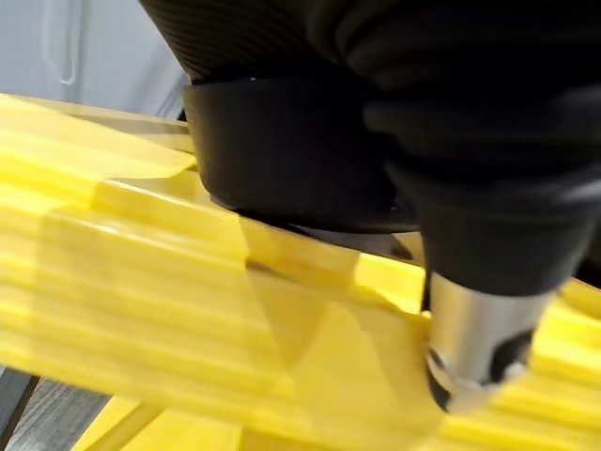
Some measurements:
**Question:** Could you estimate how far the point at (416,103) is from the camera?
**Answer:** Depth: 2.0 in.

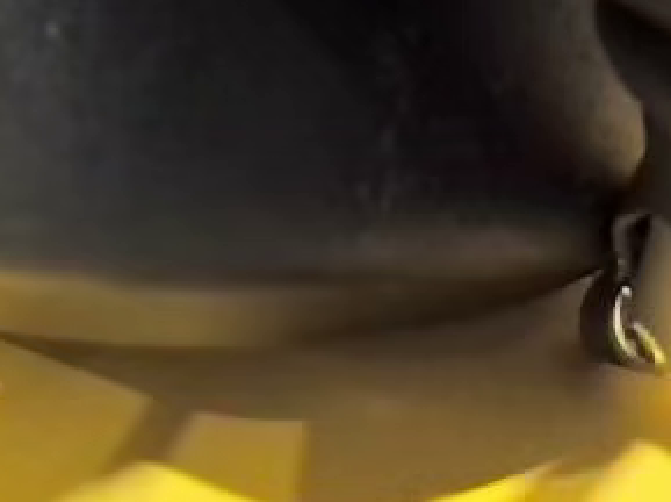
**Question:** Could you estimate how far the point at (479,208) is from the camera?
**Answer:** Depth: 3.4 in.

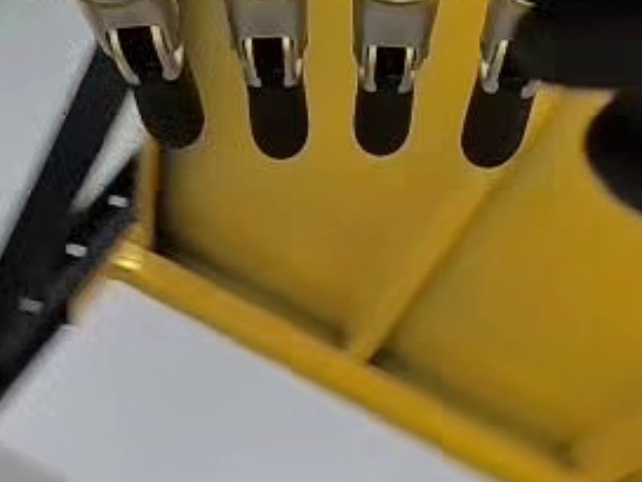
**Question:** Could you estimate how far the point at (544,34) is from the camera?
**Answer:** Depth: 2.6 in.

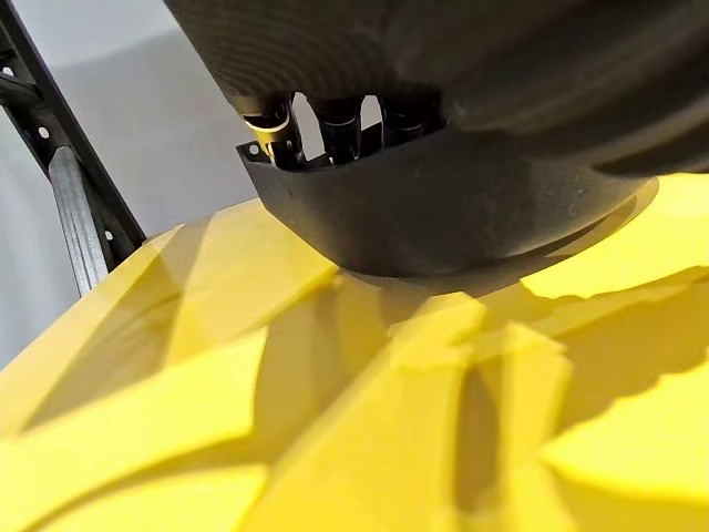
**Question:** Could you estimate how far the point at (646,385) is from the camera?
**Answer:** Depth: 2.6 in.

